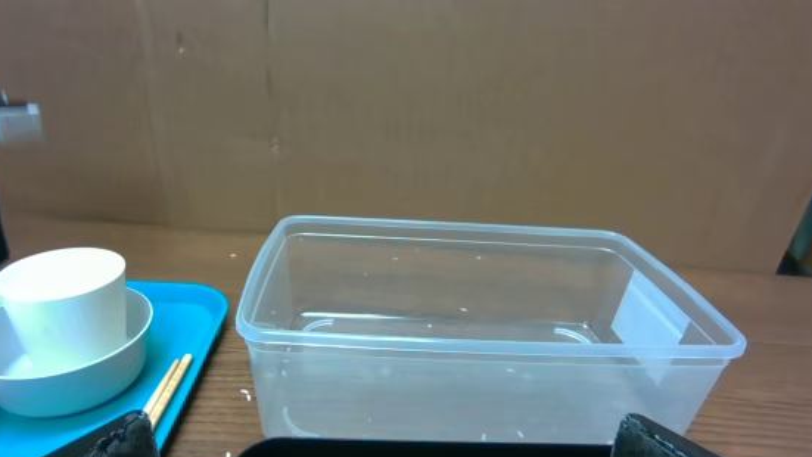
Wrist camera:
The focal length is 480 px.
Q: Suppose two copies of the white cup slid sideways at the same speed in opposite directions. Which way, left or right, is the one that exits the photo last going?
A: right
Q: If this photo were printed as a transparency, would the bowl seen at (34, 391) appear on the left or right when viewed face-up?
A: left
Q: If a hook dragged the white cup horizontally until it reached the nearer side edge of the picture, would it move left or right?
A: left
